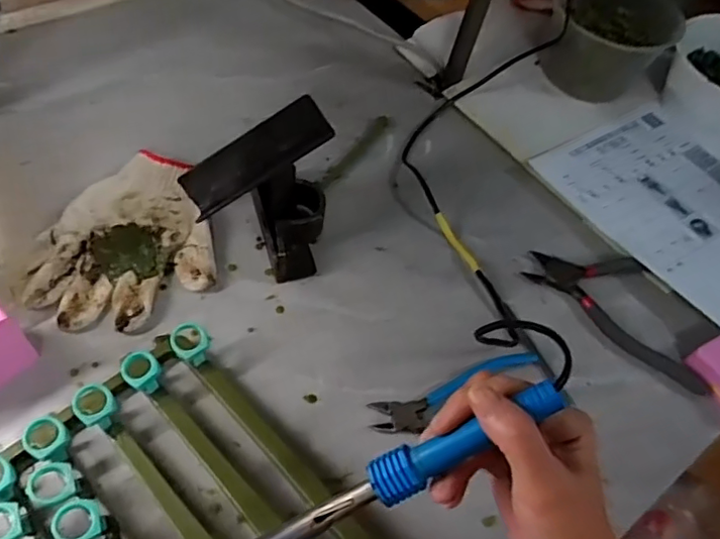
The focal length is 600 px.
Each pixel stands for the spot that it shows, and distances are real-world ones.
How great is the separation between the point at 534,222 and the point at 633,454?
0.755 feet

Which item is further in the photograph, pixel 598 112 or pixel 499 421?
pixel 598 112

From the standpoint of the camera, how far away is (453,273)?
564 mm

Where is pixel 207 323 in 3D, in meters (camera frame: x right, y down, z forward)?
(-0.129, 0.046, 0.503)

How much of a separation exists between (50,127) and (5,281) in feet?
0.838

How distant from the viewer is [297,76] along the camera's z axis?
2.332 feet

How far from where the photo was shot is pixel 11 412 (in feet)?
1.455

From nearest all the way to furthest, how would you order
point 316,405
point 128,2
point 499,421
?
point 499,421 < point 316,405 < point 128,2

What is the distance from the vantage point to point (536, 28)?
2.553 feet

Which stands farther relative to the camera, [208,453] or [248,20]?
[248,20]

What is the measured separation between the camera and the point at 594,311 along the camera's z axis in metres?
0.553

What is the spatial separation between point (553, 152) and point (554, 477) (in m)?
0.454

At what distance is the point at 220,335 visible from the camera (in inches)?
19.55

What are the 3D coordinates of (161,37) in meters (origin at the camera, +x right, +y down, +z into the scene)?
(-0.259, -0.302, 0.772)

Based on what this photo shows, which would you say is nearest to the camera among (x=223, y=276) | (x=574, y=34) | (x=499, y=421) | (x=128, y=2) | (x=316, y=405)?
(x=499, y=421)

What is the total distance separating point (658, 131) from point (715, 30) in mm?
203

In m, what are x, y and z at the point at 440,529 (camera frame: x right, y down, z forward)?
(0.057, 0.186, 0.429)

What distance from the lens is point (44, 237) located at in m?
0.525

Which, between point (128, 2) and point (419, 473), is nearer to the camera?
point (419, 473)

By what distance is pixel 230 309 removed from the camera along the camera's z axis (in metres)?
0.515

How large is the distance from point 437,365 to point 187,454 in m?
0.211

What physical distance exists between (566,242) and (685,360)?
0.148 meters

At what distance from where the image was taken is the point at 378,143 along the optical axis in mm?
657
